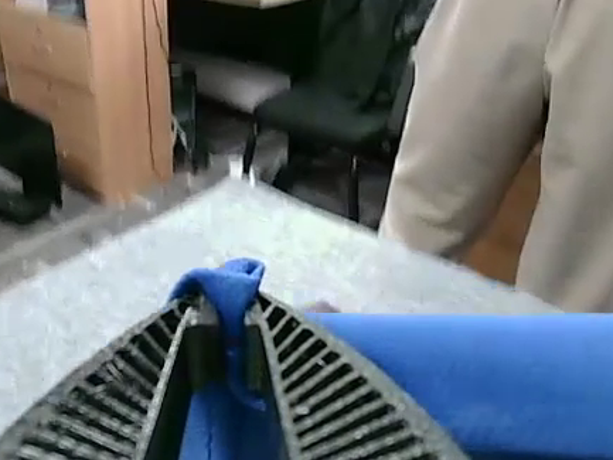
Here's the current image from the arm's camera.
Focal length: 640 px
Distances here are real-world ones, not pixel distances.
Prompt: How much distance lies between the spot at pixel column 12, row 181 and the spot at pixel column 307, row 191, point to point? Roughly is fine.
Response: about 105 cm

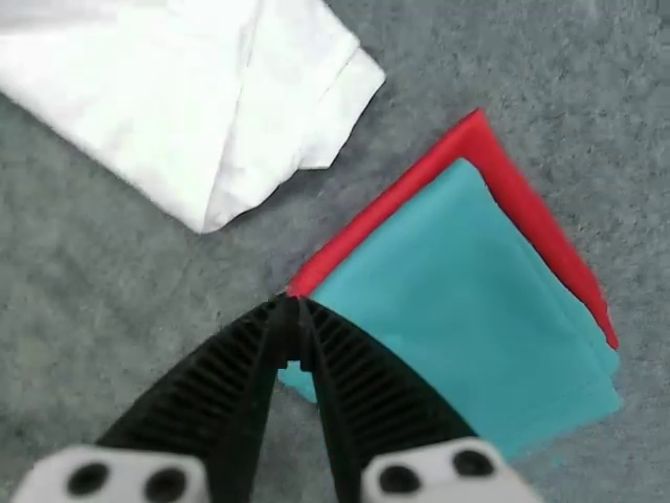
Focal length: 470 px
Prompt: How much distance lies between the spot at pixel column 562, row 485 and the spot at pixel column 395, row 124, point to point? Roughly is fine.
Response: about 30 cm

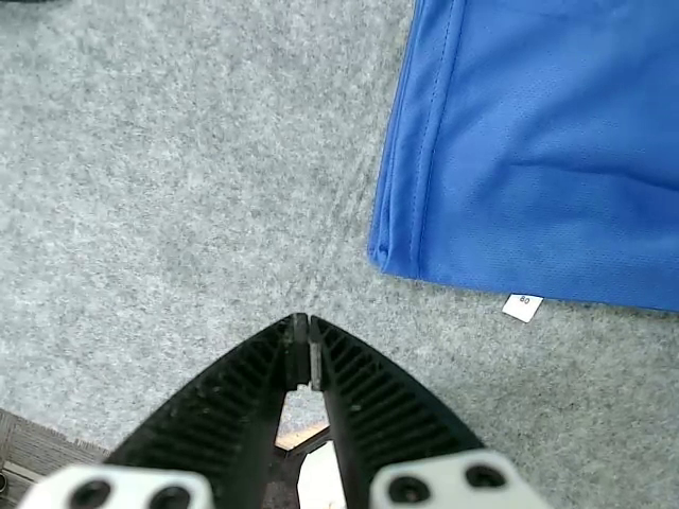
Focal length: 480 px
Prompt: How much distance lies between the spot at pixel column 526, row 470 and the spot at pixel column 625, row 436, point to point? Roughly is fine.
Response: about 5 cm

